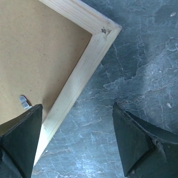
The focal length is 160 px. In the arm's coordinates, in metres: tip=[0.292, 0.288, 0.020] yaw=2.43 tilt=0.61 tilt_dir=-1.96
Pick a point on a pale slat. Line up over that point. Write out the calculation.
Pale slat: at (85, 70)
Spot straight below the gripper: (79, 103)
Offset right in the image ≈ 0.010 m
Offset up in the image ≈ 0.036 m
Image right, in the arm's axes = (cos(yaw), sin(yaw)) = (cos(2.43), sin(2.43)) = (-0.757, 0.653)
Image up, in the arm's axes = (-sin(yaw), cos(yaw)) = (-0.653, -0.757)
Move = offset right × image right + offset up × image up = 0.010 × (-0.757, 0.653) + 0.036 × (-0.653, -0.757) = (-0.031, -0.021) m
Goal = tip + move = (0.292, 0.288) + (-0.031, -0.021) = (0.261, 0.267) m
Length of the move = √((-0.031)² + (-0.021)²) = 0.037 m
Lined up before the move (within 0.02 m)? 0.037 ≥ 0.02, so no
